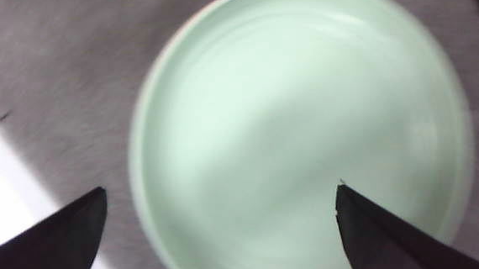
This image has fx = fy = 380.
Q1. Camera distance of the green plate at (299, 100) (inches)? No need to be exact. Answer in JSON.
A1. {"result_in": 10}

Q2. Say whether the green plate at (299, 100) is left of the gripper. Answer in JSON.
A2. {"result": false}

